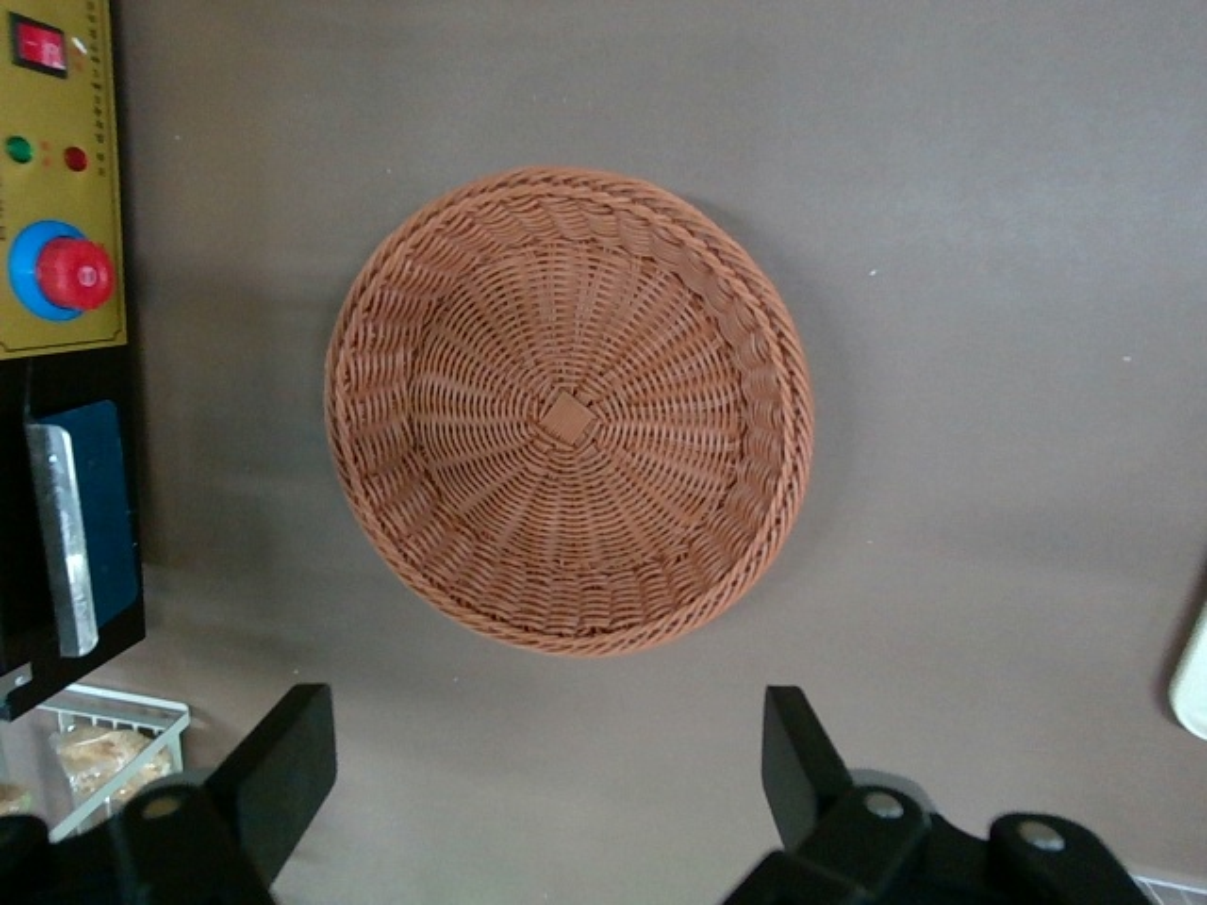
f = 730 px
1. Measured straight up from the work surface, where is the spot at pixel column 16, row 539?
128mm
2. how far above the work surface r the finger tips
320mm
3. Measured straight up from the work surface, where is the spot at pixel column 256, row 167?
0mm
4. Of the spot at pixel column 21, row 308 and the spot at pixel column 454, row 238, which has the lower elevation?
the spot at pixel column 454, row 238
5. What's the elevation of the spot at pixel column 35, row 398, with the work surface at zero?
99mm
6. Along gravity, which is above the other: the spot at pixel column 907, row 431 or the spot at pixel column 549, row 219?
the spot at pixel column 549, row 219
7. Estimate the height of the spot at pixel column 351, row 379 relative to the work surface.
47mm
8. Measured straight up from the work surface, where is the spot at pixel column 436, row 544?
32mm
